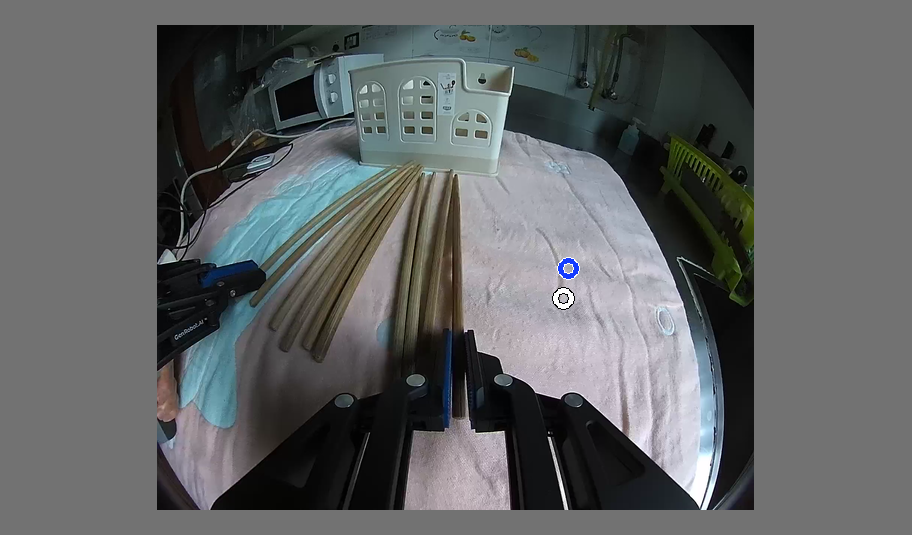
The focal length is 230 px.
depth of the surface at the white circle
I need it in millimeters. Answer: 153
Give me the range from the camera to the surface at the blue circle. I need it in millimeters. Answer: 171
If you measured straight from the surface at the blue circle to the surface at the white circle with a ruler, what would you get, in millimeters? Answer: 33
